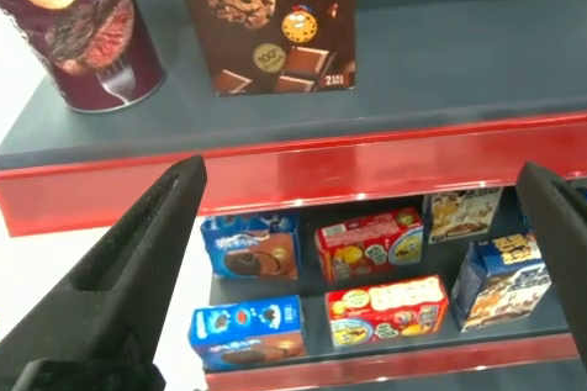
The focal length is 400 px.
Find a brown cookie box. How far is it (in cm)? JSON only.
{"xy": [268, 57], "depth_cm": 23.1}
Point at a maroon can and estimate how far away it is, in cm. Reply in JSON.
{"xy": [70, 8], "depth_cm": 20.4}
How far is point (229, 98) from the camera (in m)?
0.250
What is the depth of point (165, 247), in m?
0.096
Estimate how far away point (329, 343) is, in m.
0.520
